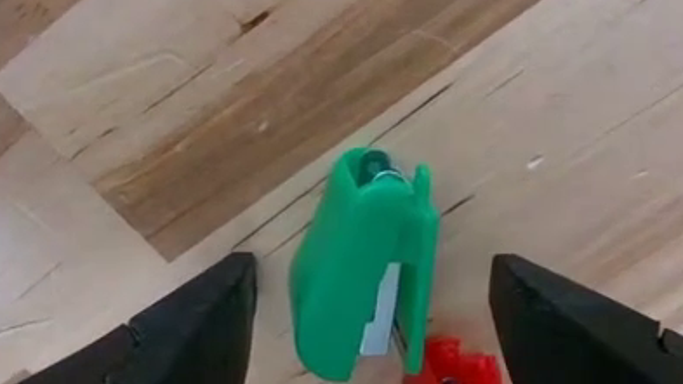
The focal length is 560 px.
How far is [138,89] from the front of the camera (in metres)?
0.08

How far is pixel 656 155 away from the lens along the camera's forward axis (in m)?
0.10

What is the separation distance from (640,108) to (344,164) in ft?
0.16

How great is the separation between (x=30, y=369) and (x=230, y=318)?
1.93 inches

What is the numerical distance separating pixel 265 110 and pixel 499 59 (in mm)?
37

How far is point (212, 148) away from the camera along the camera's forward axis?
0.293 feet

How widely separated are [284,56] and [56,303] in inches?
2.41

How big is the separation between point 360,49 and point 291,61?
0.035ft

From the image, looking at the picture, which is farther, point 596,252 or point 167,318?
point 596,252

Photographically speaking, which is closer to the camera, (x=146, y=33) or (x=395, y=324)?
(x=146, y=33)

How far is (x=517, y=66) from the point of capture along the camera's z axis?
88mm

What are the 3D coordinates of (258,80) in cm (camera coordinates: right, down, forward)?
(-1.3, -1.7, 8.5)

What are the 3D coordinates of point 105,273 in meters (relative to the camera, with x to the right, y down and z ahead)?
(-0.042, 0.014, 0.098)

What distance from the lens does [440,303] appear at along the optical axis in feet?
0.35

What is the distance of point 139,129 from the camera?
0.285ft

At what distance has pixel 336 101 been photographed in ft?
0.29

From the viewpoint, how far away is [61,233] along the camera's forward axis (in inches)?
3.69

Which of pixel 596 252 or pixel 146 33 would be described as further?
pixel 596 252

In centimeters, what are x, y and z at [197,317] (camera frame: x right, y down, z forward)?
(-2.0, 1.7, 7.6)

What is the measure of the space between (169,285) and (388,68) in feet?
0.18

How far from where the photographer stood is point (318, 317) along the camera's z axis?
0.299 feet
